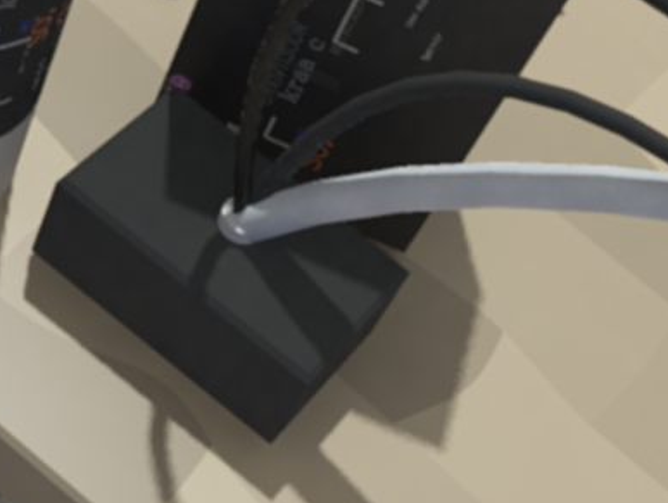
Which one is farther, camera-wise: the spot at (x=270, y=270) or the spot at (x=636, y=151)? the spot at (x=636, y=151)
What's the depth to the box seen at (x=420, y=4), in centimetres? about 51.2 centimeters
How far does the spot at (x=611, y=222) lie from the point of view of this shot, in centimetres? about 63.9 centimeters
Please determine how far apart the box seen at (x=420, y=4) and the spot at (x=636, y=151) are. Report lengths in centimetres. about 18.1 centimeters
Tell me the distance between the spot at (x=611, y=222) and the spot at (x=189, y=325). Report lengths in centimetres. about 19.1 centimeters
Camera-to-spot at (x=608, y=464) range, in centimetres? about 57.3 centimeters
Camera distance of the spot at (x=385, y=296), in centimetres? about 53.2 centimeters
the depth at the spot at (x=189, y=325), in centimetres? about 51.9 centimeters
